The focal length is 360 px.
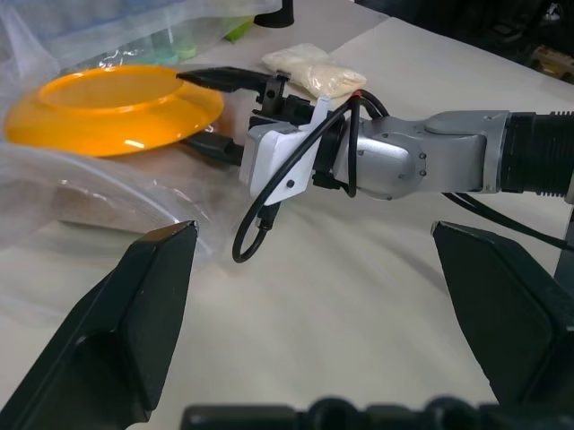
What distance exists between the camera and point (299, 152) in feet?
0.717

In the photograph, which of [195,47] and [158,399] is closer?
[158,399]

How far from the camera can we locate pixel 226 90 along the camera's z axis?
10.83 inches

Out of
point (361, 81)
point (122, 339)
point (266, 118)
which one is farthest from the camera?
point (361, 81)

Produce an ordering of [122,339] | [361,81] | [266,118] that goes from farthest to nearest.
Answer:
[361,81] → [266,118] → [122,339]

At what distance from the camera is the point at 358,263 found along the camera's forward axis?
1.002 feet

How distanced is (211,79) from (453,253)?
9.35 inches

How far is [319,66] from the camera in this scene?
484mm

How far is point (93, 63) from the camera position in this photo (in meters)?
0.401

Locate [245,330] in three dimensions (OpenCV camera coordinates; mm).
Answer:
(-30, 84, 258)

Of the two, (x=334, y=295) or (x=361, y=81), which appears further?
(x=361, y=81)

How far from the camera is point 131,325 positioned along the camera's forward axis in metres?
0.061

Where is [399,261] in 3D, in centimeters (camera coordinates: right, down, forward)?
(10.0, 4.1, 31.1)

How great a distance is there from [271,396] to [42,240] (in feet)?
0.727

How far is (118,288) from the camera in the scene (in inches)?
2.56

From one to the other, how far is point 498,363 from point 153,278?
0.240ft

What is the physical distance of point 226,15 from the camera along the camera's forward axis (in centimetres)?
49.6

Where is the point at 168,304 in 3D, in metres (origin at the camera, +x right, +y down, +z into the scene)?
(-0.026, 0.020, 0.078)

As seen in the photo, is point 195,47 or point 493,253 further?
point 195,47

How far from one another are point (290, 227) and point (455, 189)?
0.470ft

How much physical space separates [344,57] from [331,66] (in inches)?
4.01

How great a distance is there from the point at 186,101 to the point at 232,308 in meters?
0.174

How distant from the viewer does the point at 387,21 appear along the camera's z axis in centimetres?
69.5
